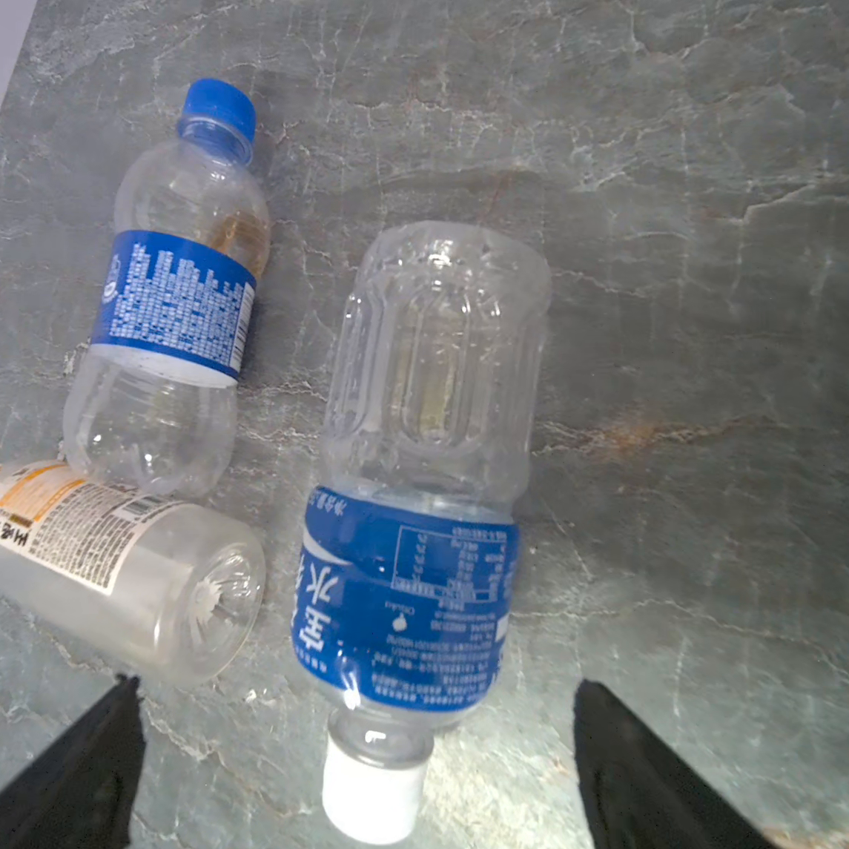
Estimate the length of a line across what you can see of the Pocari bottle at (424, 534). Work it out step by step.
Physical size ≈ 6.0 cm
Edges: (304, 519), (519, 547)
Size in pixels = √((519 - 304)² + (547 - 519)²) = 217 px
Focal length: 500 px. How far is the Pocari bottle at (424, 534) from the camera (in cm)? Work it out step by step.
Distance from the camera = focal length × physical size / size in pixels = 500 × 6.0 / 217 = 13.8 cm
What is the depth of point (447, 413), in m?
0.13
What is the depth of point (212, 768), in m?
0.21
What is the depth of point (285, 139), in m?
0.23
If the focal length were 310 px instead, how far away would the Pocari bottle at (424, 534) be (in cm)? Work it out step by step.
Distance from the camera = focal length × physical size / size in pixels = 310 × 6.0 / 217 = 8.6 cm
